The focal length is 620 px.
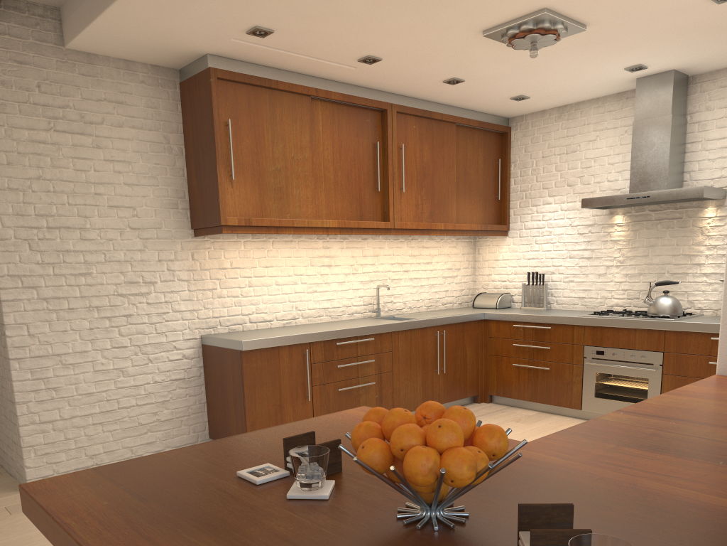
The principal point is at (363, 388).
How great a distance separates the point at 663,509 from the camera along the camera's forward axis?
124cm

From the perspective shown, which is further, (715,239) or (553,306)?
(553,306)

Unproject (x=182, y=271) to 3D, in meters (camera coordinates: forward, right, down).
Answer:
(4.62, -1.35, -0.87)

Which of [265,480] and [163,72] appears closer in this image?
[265,480]

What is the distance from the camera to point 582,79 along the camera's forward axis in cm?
498

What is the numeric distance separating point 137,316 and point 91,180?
947 millimetres

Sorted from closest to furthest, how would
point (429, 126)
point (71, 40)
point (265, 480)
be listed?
point (265, 480) → point (71, 40) → point (429, 126)

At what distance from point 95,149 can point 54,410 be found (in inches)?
69.3

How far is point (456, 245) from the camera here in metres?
6.60

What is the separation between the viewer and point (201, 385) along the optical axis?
15.9ft

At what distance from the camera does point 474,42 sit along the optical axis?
4040 mm

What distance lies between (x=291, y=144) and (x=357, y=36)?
3.19 feet

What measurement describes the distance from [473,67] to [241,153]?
1.82 m

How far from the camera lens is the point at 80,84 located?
4.01 meters

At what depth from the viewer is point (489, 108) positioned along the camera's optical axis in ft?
19.1

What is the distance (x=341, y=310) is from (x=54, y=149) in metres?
2.61

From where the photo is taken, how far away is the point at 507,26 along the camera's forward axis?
3.71m

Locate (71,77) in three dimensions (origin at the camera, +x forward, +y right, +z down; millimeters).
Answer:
(3967, -1872, -1988)

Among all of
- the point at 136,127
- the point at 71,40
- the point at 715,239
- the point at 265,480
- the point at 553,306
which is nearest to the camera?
the point at 265,480

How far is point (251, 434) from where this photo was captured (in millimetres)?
1891

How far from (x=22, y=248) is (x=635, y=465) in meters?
3.85

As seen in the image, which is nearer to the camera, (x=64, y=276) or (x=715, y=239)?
(x=64, y=276)

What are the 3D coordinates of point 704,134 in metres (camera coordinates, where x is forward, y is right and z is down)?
(4.94, 2.72, -2.03)
